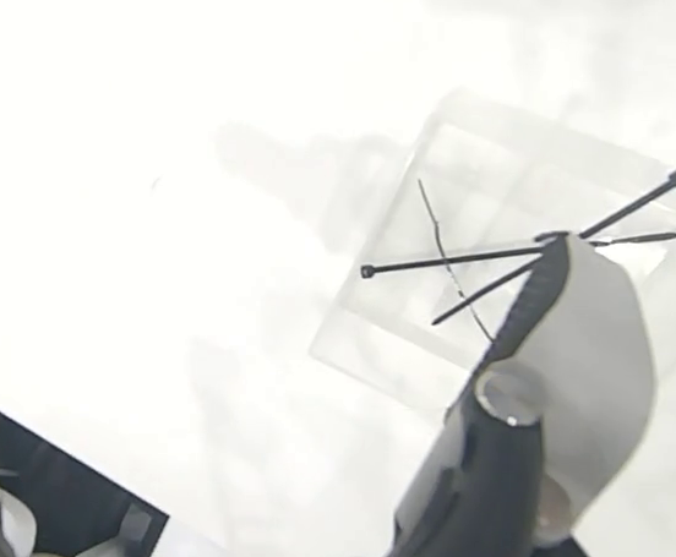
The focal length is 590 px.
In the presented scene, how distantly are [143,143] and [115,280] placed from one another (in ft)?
0.225

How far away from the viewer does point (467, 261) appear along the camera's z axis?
22.0 centimetres

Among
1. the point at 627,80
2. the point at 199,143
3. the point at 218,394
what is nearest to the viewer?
the point at 627,80

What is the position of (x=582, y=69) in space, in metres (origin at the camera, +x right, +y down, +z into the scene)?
(0.074, -0.067, 0.192)

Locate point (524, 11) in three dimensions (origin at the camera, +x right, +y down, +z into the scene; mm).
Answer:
(57, -85, 188)

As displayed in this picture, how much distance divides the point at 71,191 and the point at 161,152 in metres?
0.051

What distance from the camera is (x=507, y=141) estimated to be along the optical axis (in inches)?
8.02

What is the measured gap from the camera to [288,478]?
271 millimetres

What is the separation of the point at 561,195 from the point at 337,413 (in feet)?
0.407

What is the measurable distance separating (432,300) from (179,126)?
0.122 meters

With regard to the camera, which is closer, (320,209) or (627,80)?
(627,80)

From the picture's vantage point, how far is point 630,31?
0.613ft

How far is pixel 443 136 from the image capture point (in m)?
0.206

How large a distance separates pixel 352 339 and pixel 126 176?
12.0cm

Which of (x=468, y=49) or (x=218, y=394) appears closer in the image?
(x=468, y=49)

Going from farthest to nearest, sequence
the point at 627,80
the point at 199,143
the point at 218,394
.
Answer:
1. the point at 218,394
2. the point at 199,143
3. the point at 627,80

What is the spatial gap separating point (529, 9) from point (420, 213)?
2.90 inches

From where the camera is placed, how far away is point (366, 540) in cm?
27.6

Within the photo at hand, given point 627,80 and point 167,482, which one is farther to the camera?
point 167,482

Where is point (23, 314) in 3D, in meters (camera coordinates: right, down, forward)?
(-0.165, 0.019, 0.266)

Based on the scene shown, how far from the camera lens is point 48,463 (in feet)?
2.572

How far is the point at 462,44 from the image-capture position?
7.63 inches

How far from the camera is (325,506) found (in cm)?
27.4
